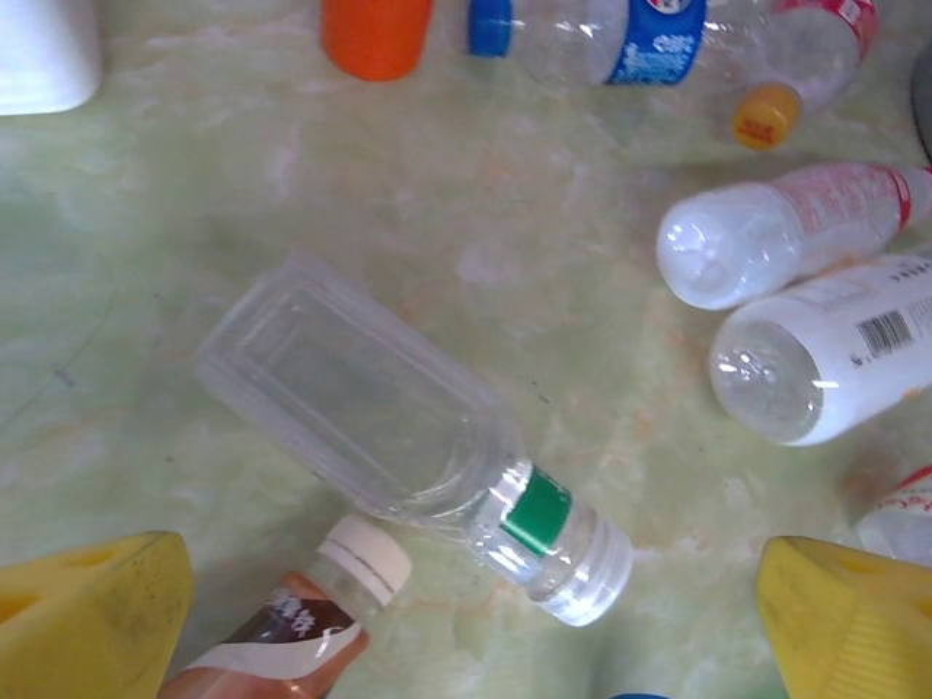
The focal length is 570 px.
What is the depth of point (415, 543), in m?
0.228
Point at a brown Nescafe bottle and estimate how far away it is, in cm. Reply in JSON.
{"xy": [293, 651], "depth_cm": 17.3}
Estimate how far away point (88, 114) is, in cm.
24.4
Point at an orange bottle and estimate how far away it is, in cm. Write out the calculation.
Location: (373, 37)
Opposite edges: (322, 40), (424, 40)
Span in pixels = 424 − 322 = 102 px
Physical span ≈ 4.9 cm
Depth = focal length × physical span ÷ span in pixels = 570 × 4.9 ÷ 102 = 27.4 cm
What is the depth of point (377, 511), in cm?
18.5
